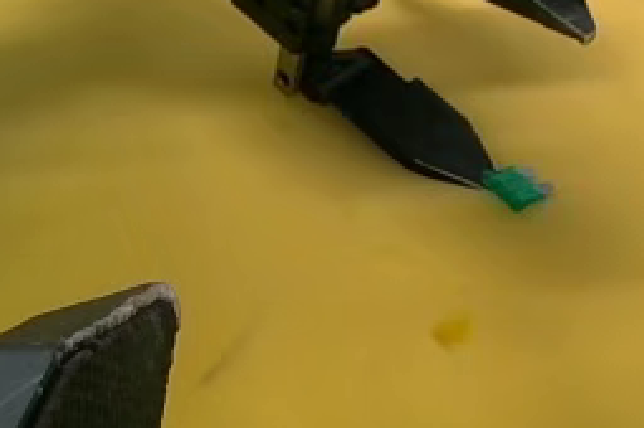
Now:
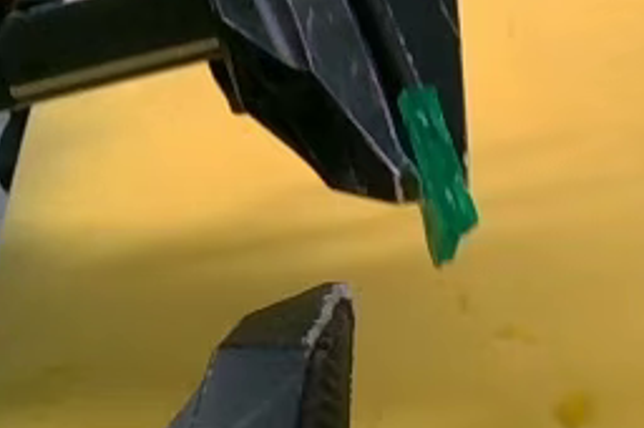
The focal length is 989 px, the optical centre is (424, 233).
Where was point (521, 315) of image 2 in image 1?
[405, 237]
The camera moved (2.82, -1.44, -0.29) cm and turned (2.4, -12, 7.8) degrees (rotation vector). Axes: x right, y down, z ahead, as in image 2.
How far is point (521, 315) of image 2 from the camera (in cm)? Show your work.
Same point in image 1: (405, 237)
Lens distortion: small
With the camera's turn undone = (405, 237) rotated by (-2.4, 12, -7.8) degrees = (618, 267)
Parallax in x = 618 - 521 = 97 px
Pixels from centre = 618 - 424 = 194 px
Depth = (focal length * move right - pixels from centre * move ahead) / parallax = (989 * 2.82 - 194 * (-0.29)) / 97 = (2788.98 - (-56.26)) / 97 = 2845.24 / 97 = 29.3 cm
